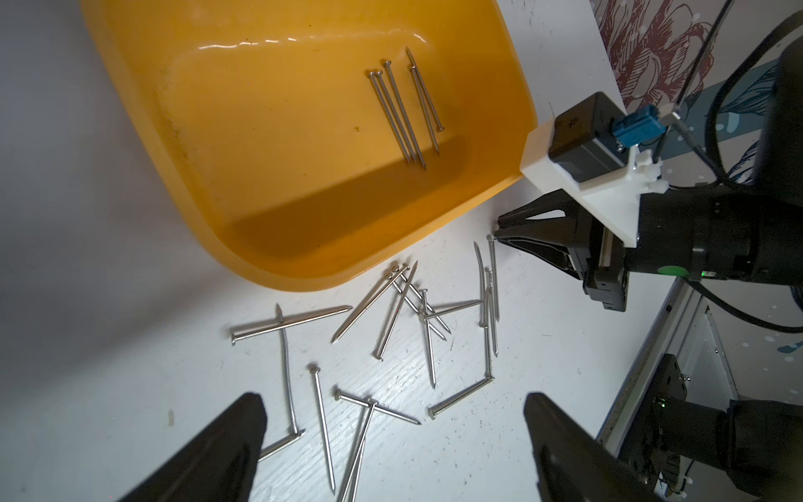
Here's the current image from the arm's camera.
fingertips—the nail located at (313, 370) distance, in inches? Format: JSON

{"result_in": 4.0}

